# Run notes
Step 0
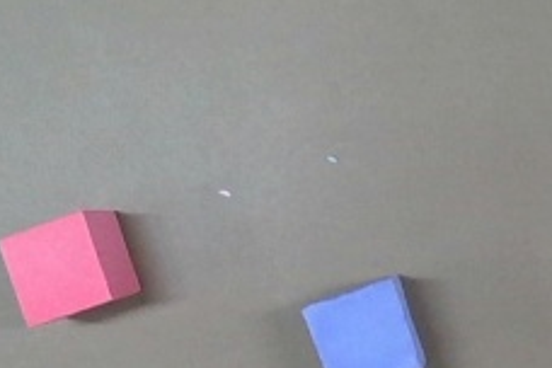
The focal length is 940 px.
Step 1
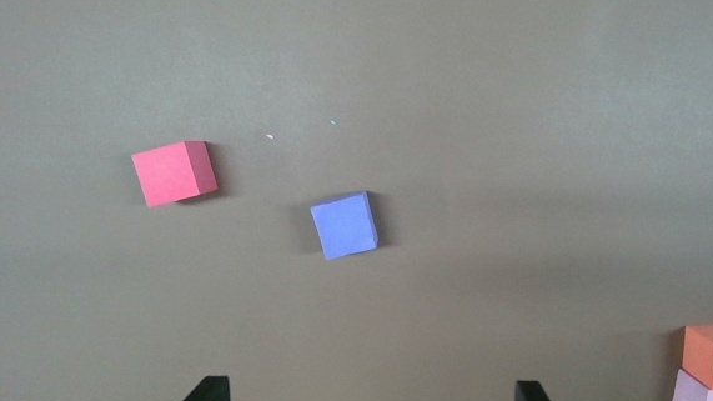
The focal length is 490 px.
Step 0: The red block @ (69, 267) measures 3.0 in across.
